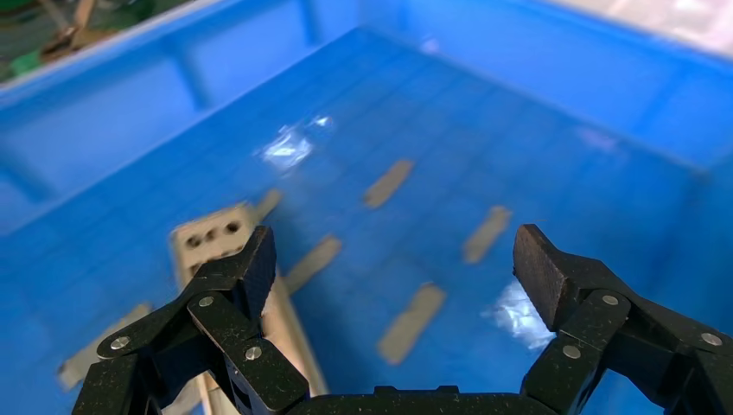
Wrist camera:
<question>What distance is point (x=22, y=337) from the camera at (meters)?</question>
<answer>About 0.181 meters</answer>
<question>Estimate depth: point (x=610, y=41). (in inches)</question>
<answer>About 8.8 inches</answer>
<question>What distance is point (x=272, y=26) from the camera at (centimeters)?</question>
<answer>About 27.7 centimeters</answer>
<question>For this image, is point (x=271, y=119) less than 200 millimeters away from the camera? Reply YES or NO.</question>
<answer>NO</answer>
